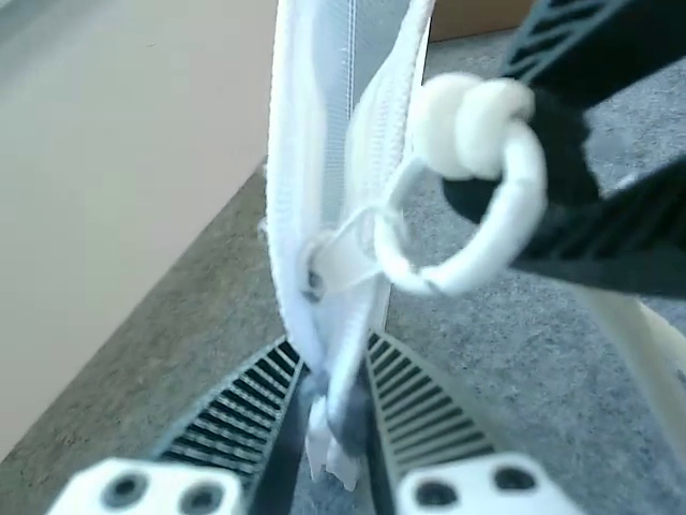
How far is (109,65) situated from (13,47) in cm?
7.7

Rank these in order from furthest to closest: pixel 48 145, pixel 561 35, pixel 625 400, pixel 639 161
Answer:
pixel 48 145 > pixel 639 161 > pixel 625 400 > pixel 561 35

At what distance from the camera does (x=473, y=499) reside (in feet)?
0.226

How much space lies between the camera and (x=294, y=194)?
0.111 meters

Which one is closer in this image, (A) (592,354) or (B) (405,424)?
(B) (405,424)

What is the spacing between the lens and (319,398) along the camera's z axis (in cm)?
11.5

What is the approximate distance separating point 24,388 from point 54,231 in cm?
13.8

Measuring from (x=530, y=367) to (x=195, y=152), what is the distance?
40.5cm

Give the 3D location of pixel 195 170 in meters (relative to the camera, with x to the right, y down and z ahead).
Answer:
(-0.156, -0.099, 0.518)

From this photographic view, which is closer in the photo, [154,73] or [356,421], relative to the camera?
[356,421]

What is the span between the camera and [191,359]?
392 mm

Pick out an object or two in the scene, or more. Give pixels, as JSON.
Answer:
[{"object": "pouch", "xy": [312, 129]}]

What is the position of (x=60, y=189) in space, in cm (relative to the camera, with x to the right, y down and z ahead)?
(-24.5, -6.4, 42.4)

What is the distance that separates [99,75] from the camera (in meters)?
0.437

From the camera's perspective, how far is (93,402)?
1.376 feet

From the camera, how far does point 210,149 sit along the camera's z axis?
1.731ft

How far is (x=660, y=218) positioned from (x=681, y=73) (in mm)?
372

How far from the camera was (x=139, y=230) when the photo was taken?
483 mm
